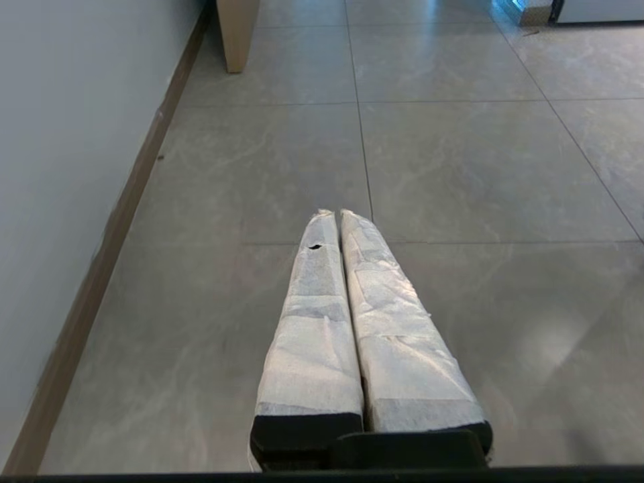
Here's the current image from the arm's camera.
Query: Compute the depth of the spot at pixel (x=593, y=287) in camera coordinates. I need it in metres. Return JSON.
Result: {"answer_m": 0.941}
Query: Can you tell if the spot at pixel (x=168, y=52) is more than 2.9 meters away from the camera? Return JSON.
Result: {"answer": false}
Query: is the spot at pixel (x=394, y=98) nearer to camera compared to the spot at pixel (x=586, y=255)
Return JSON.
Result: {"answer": false}
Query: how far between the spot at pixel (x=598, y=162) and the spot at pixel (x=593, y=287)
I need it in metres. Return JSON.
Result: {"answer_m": 0.458}
